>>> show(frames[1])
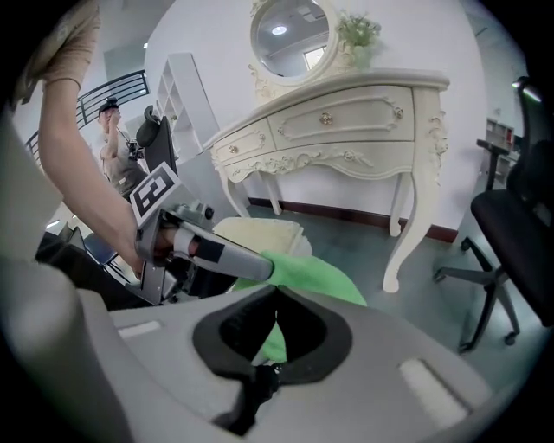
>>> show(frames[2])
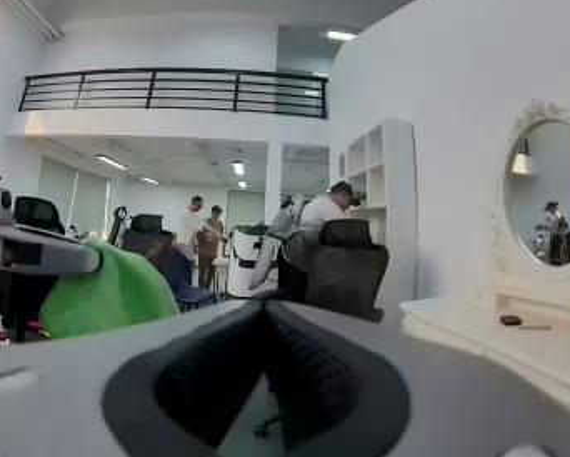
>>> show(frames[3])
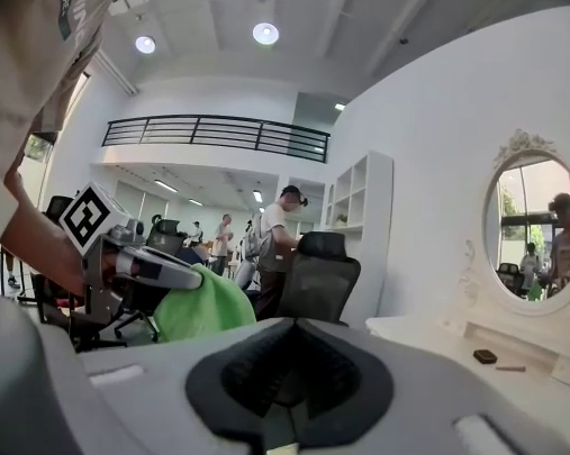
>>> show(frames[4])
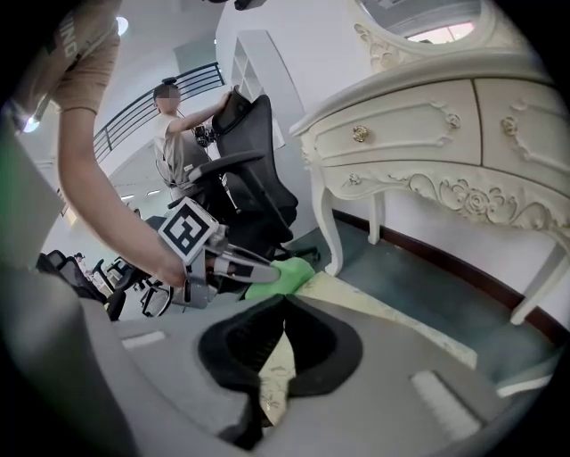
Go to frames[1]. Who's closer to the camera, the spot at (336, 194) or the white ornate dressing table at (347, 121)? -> white ornate dressing table at (347, 121)
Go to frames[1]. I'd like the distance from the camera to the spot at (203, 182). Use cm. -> 118.6
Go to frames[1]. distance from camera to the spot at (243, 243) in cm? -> 40.6
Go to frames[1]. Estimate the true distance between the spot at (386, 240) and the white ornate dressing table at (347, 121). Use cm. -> 76.2
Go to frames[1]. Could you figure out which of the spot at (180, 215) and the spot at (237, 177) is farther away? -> spot at (237, 177)
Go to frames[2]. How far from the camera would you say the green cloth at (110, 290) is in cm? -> 21.2
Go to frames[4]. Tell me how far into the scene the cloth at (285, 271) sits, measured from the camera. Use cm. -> 23.5
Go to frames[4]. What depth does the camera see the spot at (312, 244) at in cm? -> 110.6
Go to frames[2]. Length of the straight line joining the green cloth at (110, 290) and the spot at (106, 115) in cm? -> 496.3
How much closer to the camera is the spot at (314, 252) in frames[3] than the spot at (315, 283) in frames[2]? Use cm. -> 54.7
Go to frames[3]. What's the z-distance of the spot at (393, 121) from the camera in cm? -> 131.9
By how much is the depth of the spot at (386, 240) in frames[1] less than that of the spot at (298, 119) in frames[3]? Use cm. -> 318.2
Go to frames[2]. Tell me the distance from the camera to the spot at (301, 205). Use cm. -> 202.4
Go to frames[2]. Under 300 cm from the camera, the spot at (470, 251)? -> Yes.
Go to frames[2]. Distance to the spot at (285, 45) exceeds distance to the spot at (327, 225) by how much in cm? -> 232.6
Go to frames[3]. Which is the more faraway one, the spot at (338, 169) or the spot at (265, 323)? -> spot at (338, 169)
